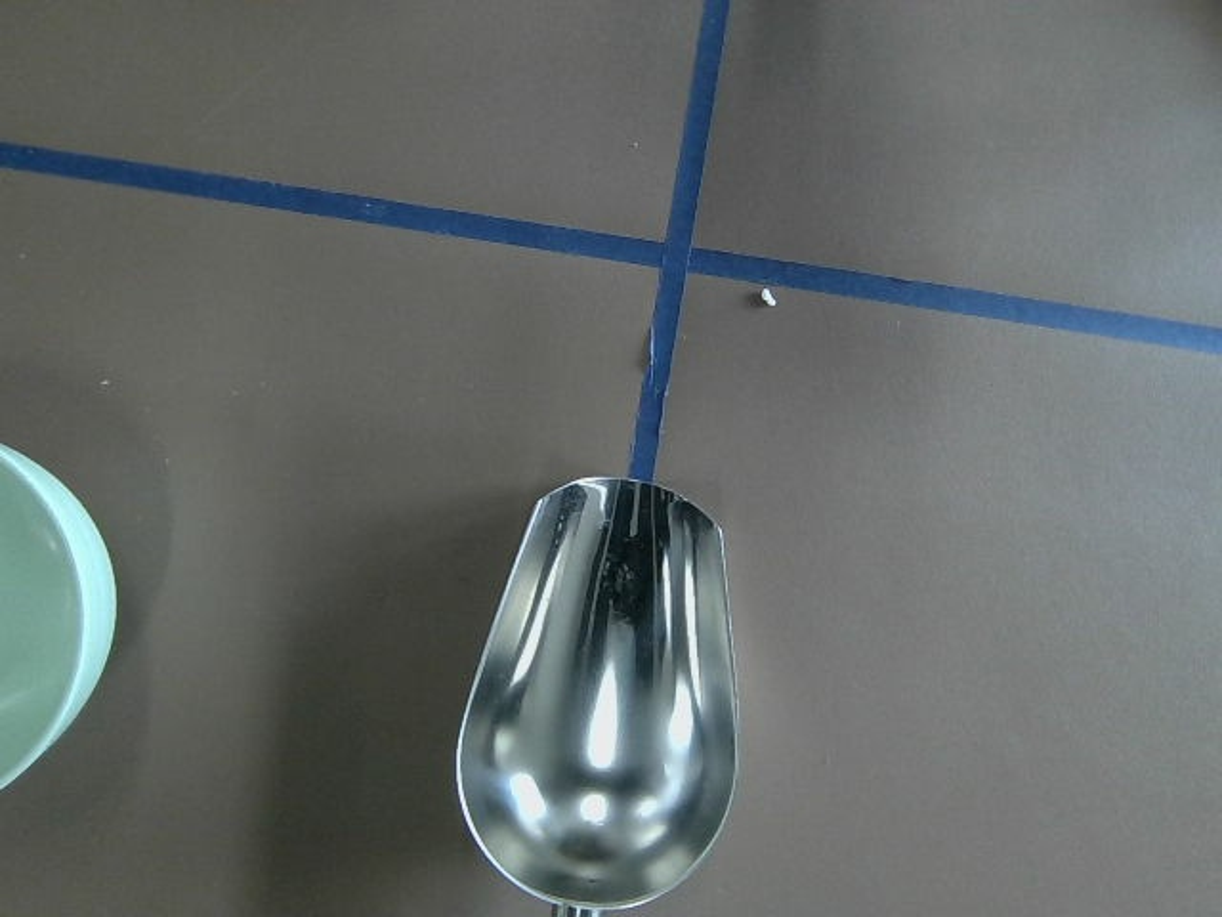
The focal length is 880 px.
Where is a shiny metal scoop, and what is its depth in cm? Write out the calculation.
Pixel: (600, 725)
Edge pixels: (470, 696), (736, 696)
Size in the image = 736 − 470 = 266 px
Physical size ≈ 9.6 cm
Depth = focal length × physical size / size in the image = 880 × 9.6 / 266 = 31.8 cm
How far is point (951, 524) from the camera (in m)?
0.34
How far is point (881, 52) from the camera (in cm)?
34.7
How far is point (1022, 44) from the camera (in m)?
0.35
